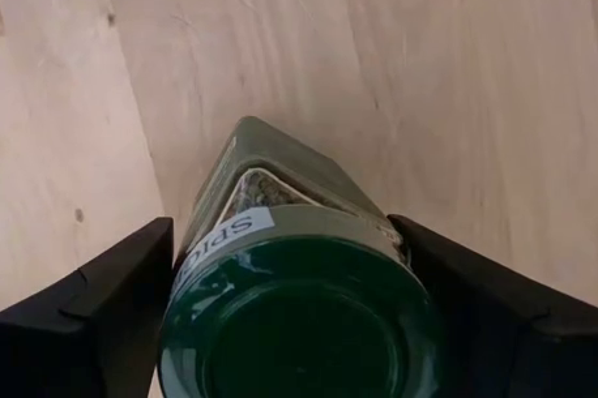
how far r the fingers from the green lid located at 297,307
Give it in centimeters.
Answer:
Roughly 4.7 centimeters
